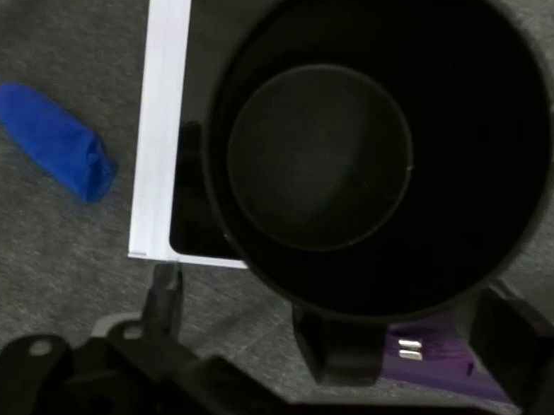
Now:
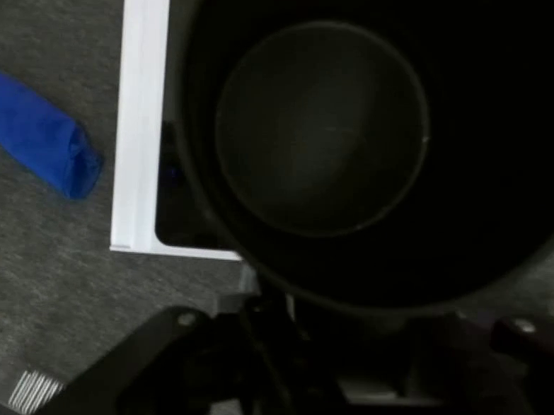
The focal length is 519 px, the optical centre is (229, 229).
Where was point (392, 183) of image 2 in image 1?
[373, 197]
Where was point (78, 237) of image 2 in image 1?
[91, 237]
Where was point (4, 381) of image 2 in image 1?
hidden
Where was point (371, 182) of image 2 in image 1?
[355, 196]
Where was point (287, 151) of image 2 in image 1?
[282, 167]
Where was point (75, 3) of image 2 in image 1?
[96, 26]
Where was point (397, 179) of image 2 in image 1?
[377, 194]
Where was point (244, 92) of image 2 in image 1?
[246, 114]
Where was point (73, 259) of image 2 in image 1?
[86, 256]
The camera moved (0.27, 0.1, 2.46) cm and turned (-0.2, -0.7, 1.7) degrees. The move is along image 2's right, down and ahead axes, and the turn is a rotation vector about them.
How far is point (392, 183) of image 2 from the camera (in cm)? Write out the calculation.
In image 1: (373, 197)
Lens distortion: small
Corrected for the turn = (373, 197) rotated by (0.2, 0.7, -1.7) degrees = (379, 191)
Disparity in x = 379 − 392 = -13 px
Pixels from centre = 379 − 229 = 150 px
Depth = (focal length × move right − pixels from centre × move ahead) / disparity = (519 × 0.27 − 150 × 2.46) / (-13) = (140.13 − 369) / (-13) = -228.87 / (-13) = 17.6 cm
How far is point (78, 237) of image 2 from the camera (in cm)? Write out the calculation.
In image 1: (91, 237)
Lens distortion: small
Corrected for the turn = (91, 237) rotated by (0.2, 0.7, -1.7) degrees = (98, 239)
Disparity in x = 98 − 78 = 20 px
Pixels from centre = 98 − 229 = -131 px
Depth = (focal length × move right − pixels from centre × move ahead) / disparity = (519 × 0.27 − (-131) × 2.46) / 20 = (140.13 − (-322.26)) / 20 = 462.39 / 20 = 23.1 cm
